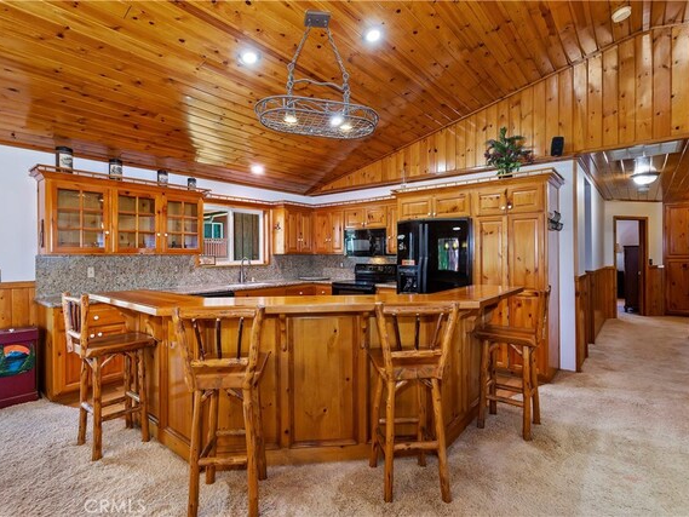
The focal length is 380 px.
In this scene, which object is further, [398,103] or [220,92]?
[398,103]

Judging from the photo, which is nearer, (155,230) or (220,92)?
(220,92)

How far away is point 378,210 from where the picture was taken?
224 inches

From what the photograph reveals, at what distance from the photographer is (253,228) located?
601 cm

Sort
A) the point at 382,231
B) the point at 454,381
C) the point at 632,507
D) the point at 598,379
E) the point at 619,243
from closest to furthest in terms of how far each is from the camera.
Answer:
the point at 632,507
the point at 454,381
the point at 598,379
the point at 382,231
the point at 619,243

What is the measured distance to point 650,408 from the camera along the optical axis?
3302 mm

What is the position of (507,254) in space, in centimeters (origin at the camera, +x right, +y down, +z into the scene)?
(179, -4, 415)

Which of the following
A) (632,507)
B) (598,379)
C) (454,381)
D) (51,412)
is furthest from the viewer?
(598,379)

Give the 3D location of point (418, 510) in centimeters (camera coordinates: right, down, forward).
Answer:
(39, 132, 198)

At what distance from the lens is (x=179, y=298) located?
105 inches

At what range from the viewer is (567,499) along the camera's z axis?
2080mm

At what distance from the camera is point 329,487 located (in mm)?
2168

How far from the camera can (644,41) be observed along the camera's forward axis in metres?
3.91

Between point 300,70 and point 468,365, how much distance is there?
2937 millimetres

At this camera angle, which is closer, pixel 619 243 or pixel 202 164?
pixel 202 164

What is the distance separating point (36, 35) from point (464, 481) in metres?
4.04

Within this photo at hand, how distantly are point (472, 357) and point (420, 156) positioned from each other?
127 inches

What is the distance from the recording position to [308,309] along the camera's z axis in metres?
2.18

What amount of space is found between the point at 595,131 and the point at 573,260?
56.7 inches

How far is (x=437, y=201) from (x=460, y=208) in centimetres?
30

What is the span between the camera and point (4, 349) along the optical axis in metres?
3.37

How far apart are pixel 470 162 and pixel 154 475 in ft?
15.0

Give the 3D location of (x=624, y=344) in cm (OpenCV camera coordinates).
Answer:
(420, 129, 568)
